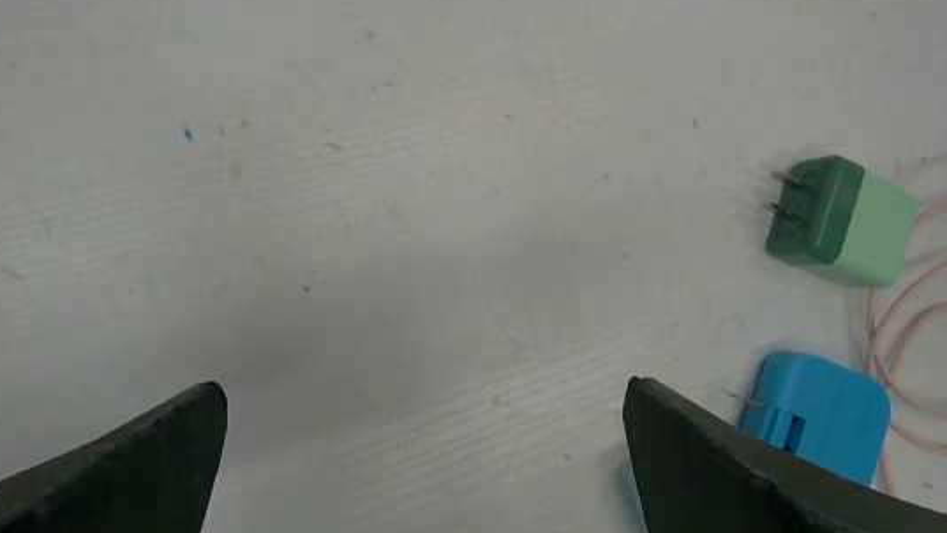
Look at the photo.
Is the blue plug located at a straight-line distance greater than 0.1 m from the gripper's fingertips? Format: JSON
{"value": true}
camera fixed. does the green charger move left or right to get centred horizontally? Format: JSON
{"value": "left"}
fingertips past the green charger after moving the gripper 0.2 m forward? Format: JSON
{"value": true}
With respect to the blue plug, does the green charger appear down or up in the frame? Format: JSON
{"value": "up"}
